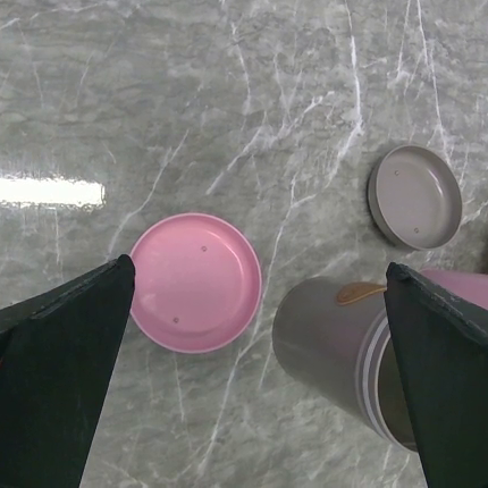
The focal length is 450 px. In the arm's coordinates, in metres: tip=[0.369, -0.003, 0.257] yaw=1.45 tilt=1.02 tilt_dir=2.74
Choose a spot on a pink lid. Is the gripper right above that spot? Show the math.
Pink lid: pixel (198, 295)
Spot straight below the gripper: (149, 259)
Gap right in the image: about 0.041 m
Gap up in the image: about -0.030 m
Image right, in the arm's axes = (cos(yaw), sin(yaw)) = (cos(1.45), sin(1.45)) = (0.121, 0.993)
Image up, in the arm's axes = (-sin(yaw), cos(yaw)) = (-0.993, 0.121)
Move = gap right * image right + gap up * image up = 0.041 * (0.121, 0.993) + (-0.030) * (-0.993, 0.121) = (0.035, 0.037) m
New position = tip + move = (0.369, -0.003) + (0.035, 0.037) = (0.404, 0.034) m
Distance to move = sqrt(0.035^2 + 0.037^2) = 0.051 m
Lined up (within 0.02 m)? 0.051 >= 0.02, so no
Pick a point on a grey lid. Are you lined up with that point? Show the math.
Grey lid: pixel (414, 192)
Spot straight below the gripper: (149, 259)
Gap right in the image: about 0.274 m
Gap up in the image: about 0.074 m
Image right, in the arm's axes = (cos(yaw), sin(yaw)) = (cos(1.45), sin(1.45)) = (0.121, 0.993)
Image up, in the arm's axes = (-sin(yaw), cos(yaw)) = (-0.993, 0.121)
Move = gap right * image right + gap up * image up = 0.274 * (0.121, 0.993) + 0.074 * (-0.993, 0.121) = (-0.040, 0.281) m
New position = tip + move = (0.369, -0.003) + (-0.040, 0.281) = (0.329, 0.278) m
Distance to move = sqrt((-0.040)^2 + 0.281^2) = 0.284 m
Lined up (within 0.02 m)? 0.284 >= 0.02, so no
